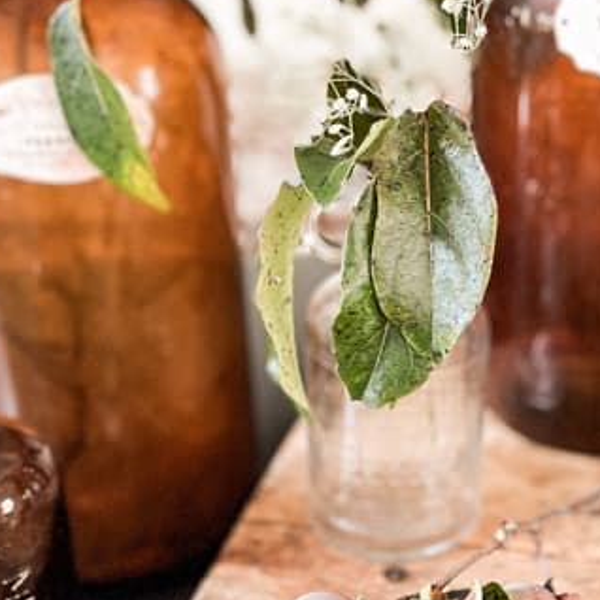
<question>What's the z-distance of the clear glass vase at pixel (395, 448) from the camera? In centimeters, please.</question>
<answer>63.2 cm</answer>
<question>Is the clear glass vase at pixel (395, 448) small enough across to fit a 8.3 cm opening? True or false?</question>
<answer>true</answer>
